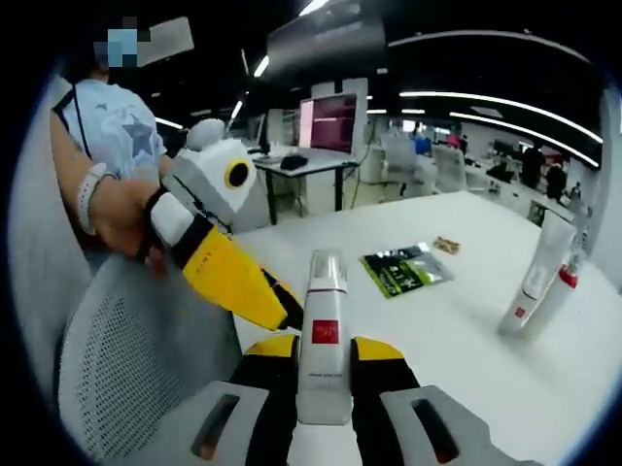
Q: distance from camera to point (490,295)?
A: 0.274 meters
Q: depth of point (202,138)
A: 0.138 meters
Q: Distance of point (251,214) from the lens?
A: 1.795 meters
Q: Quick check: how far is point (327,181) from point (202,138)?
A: 1.981 meters
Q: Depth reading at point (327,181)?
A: 2.038 meters
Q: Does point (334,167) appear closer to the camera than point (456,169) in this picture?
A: Yes
